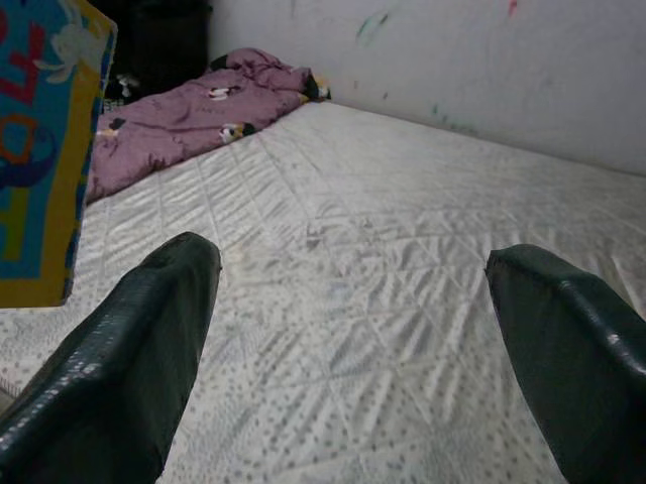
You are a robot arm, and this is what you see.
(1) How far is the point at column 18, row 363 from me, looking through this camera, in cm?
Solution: About 49 cm.
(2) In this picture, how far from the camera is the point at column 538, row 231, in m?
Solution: About 0.87 m.
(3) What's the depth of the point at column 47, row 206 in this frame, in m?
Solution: About 0.23 m.
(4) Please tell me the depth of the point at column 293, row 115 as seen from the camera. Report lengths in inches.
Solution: About 53 in.
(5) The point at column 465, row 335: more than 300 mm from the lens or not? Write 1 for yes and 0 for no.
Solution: 1
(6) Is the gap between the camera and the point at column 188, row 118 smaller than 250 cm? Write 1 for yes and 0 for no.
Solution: 1
